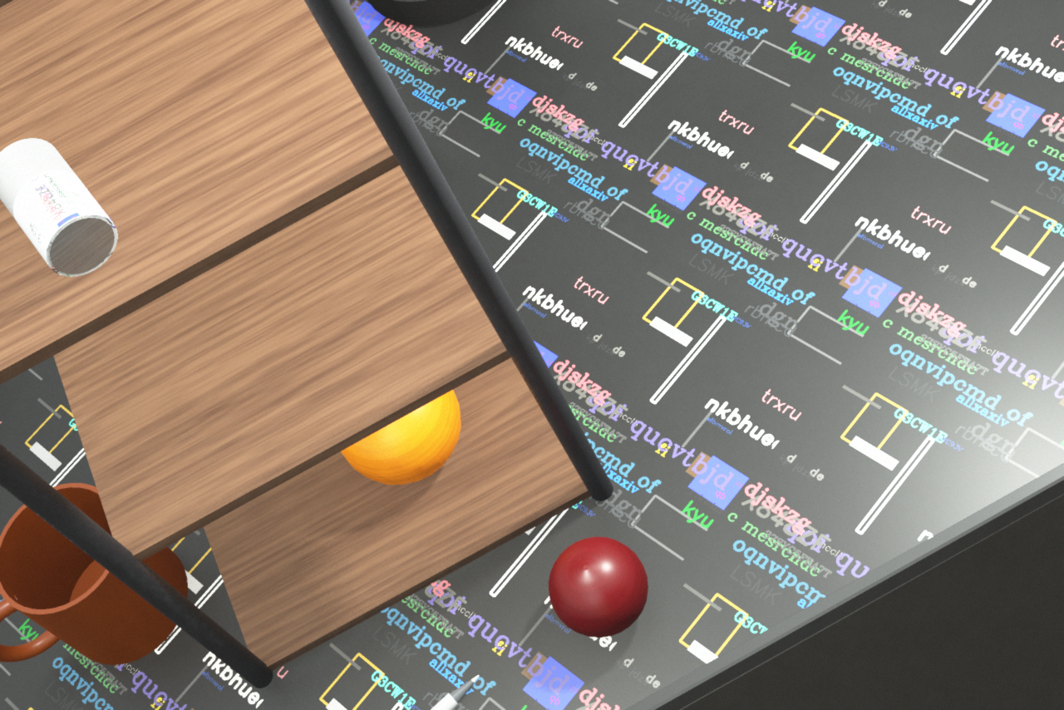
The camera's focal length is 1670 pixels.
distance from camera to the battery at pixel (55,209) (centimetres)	71.4
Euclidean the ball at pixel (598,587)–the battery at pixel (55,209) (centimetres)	37.0
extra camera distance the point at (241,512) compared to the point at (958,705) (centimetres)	29.2
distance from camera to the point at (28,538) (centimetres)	102.8
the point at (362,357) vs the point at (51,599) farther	point at (51,599)
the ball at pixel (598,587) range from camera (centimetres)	92.1
